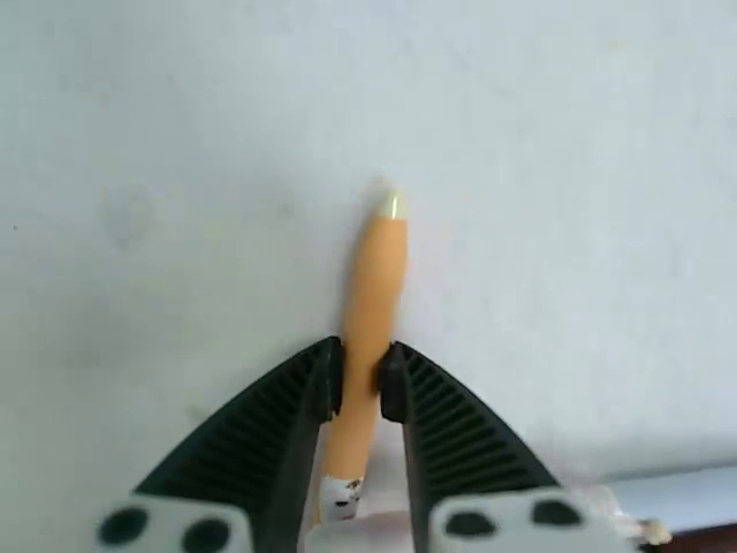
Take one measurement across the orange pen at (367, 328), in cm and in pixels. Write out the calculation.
Physical size ≈ 8.4 cm
Edge pixels: (334, 517), (392, 193)
Size in pixels = √((392 − 334)² + (517 − 193)²) = 329 px
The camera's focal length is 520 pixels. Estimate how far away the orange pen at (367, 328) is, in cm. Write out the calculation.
Depth = focal length × physical size / size in pixels = 520 × 8.4 / 329 = 13.3 cm
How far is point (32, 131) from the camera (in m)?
0.12
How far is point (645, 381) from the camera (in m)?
0.13
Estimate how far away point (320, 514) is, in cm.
13.6
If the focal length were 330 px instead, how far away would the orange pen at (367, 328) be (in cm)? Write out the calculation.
Depth = focal length × physical size / size in pixels = 330 × 8.4 / 329 = 8.4 cm
